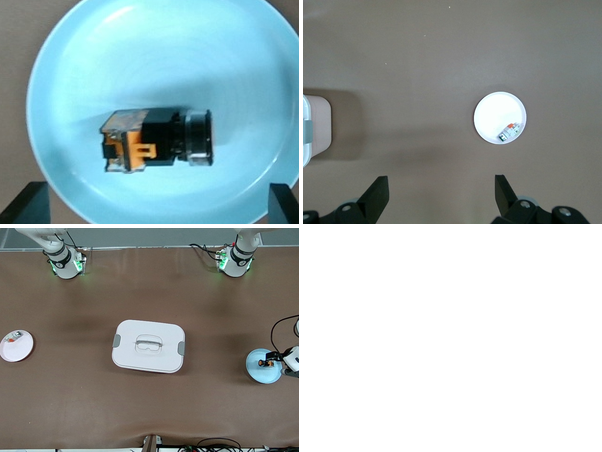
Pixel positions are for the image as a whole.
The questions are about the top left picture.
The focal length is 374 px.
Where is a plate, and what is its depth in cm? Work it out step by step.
Pixel: (159, 19)
Opposite edges: (71, 208), (272, 7)
Apparent size = sqrt((272 - 71)^2 + (208 - 7)^2) = 284 px
Actual size ≈ 18.5 cm
Depth = focal length * actual size / apparent size = 374 * 18.5 / 284 = 24.4 cm
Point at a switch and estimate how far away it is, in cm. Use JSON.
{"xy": [157, 140], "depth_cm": 21.8}
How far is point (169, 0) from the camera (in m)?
0.232
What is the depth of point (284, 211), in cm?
12.6
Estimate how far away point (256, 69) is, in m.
0.244
